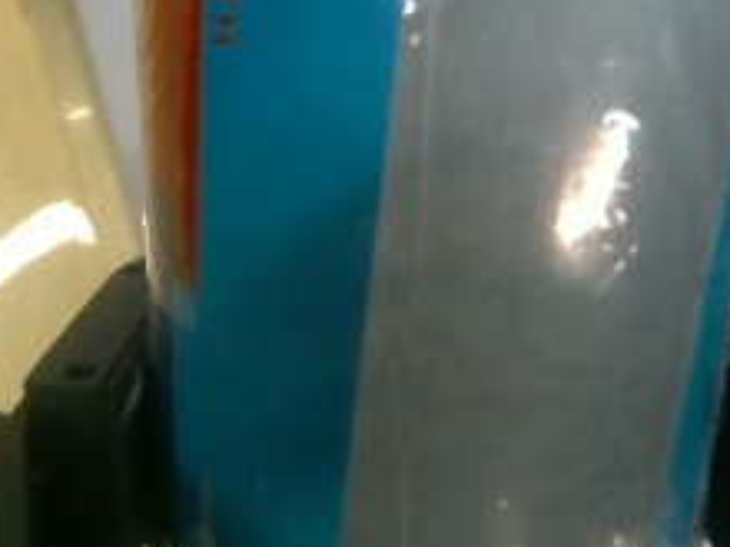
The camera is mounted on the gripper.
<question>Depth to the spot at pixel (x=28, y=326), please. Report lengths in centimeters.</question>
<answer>29.8 cm</answer>
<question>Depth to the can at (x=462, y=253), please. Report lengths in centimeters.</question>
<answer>6.1 cm</answer>
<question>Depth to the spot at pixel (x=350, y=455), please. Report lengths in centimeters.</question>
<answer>6.5 cm</answer>
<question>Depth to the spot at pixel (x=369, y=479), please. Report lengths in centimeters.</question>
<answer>6.5 cm</answer>
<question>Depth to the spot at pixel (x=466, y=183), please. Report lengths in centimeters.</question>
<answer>6.0 cm</answer>
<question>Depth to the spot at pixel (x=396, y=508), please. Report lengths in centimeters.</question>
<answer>6.6 cm</answer>
